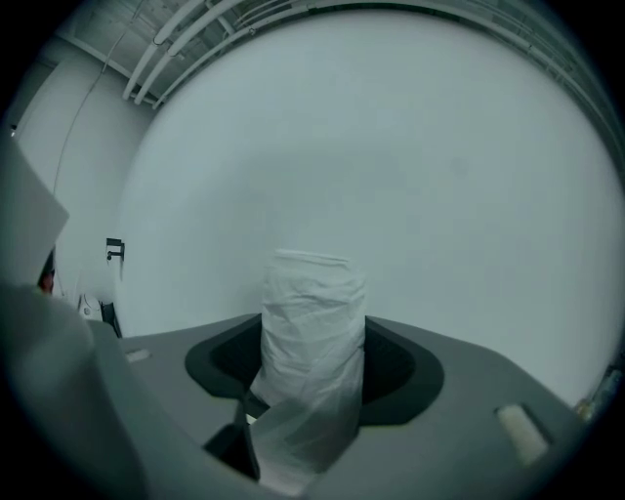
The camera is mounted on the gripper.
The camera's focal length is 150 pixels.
How far does the spot at pixel [324, 138] lie from the point of view of this shot (centimetres)? No need to be exact.

16

Depth of the spot at pixel [391, 266] from the viewer (centimetres)? No need to be exact.

13

quick q: the spot at pixel [390, 146] under 8cm from the cam? Answer yes or no.

No

